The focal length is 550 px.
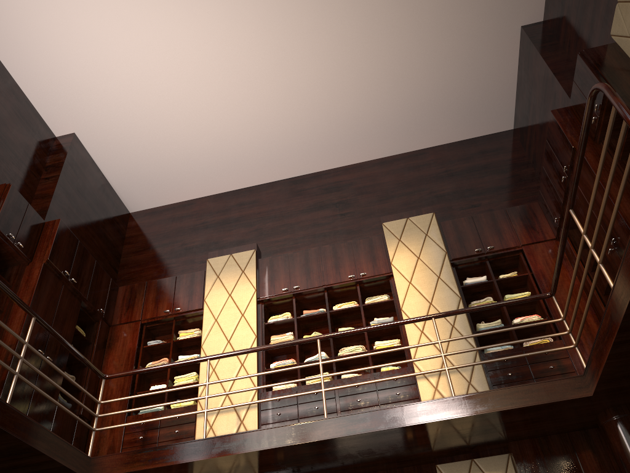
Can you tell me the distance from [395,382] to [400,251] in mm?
1478

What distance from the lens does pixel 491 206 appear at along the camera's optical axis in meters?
6.52

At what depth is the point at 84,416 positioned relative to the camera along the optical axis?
17.5ft

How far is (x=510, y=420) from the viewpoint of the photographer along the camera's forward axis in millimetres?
4023

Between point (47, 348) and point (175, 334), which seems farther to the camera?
point (175, 334)

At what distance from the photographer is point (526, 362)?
488 centimetres

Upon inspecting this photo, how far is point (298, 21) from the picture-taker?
5.93 m

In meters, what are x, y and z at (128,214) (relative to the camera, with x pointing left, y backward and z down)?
(2.67, -7.82, -0.32)

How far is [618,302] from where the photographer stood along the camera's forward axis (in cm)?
306

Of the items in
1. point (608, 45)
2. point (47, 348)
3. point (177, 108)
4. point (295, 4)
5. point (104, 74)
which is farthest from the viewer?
point (177, 108)

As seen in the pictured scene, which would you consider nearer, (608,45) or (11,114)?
(608,45)

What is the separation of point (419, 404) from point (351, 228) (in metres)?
3.06

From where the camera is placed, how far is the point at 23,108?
622 cm

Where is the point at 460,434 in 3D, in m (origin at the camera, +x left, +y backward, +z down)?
(-1.11, -4.15, 1.50)

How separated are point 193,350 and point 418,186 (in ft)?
11.2

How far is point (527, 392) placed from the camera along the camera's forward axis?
3.92m

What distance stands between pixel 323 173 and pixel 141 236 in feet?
8.69

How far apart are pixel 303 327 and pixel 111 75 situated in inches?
142

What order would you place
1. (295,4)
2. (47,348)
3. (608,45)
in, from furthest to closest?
(295,4) > (47,348) > (608,45)

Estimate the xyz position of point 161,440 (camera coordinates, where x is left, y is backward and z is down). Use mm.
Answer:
(1450, -5155, 1927)

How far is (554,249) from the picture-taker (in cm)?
556

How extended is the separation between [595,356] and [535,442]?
1084 millimetres
